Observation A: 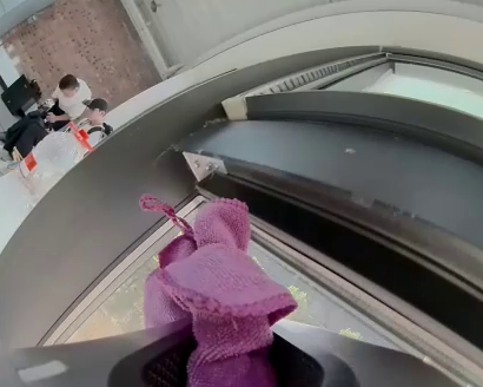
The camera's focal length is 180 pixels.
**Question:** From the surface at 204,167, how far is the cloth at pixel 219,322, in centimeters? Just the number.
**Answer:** 18.3

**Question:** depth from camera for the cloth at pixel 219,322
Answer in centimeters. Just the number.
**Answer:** 5.5

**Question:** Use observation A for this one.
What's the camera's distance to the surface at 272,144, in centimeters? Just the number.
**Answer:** 12.4

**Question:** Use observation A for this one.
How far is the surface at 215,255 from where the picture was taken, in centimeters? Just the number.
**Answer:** 7.9

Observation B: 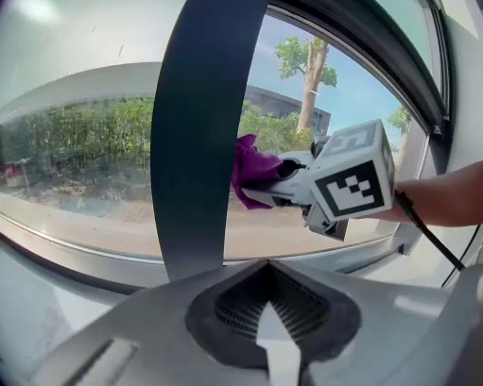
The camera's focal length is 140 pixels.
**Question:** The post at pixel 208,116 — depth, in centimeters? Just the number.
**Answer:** 11.6

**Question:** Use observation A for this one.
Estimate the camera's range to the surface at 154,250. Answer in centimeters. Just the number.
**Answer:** 20.2

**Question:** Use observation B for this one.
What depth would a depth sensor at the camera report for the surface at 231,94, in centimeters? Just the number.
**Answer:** 11.1

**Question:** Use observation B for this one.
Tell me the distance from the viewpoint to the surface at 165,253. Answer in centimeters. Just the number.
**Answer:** 16.1

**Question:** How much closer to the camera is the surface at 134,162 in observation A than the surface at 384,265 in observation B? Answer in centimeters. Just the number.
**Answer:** 18.4

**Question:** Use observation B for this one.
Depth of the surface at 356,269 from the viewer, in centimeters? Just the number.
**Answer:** 35.2

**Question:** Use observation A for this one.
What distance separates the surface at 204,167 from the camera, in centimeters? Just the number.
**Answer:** 21.5

